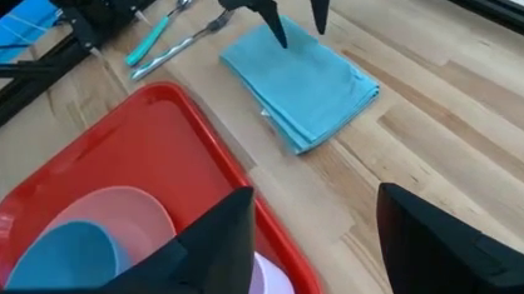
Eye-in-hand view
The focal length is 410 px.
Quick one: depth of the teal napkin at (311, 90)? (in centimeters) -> 50.6 centimeters
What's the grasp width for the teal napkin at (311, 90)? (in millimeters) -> 116 millimeters
